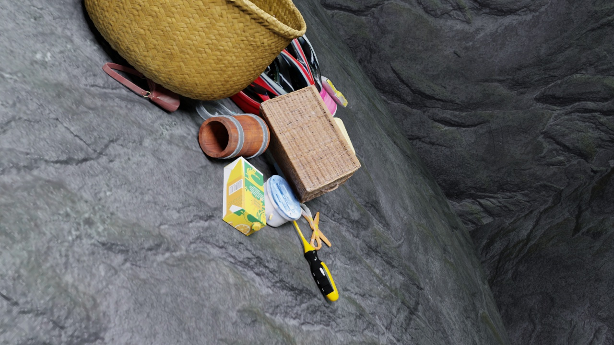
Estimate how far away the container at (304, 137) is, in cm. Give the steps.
Edge pixels: (283, 94), (332, 191)
True span parallel to the image plane ≈ 20.6 cm
Span in pixels = √((332 − 283)² + (191 − 94)²) = 109 px
Focal length ≈ 440 px
Depth = focal length × true span / span in pixels = 440 × 20.6 / 109 = 83.2 cm
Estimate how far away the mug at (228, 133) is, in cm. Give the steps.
Edge pixels: (198, 133), (269, 134)
True span parallel to the image plane ≈ 12.3 cm
Span in pixels = √((269 − 198)² + (134 − 133)²) = 71 px
Depth = focal length × true span / span in pixels = 440 × 12.3 / 71 = 76.2 cm
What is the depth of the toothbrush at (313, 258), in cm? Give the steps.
Edge pixels: (294, 220), (335, 301)
True span parallel to the image plane ≈ 17.3 cm
Span in pixels = √((335 − 294)² + (301 − 220)²) = 91 px
Depth = focal length × true span / span in pixels = 440 × 17.3 / 91 = 83.6 cm
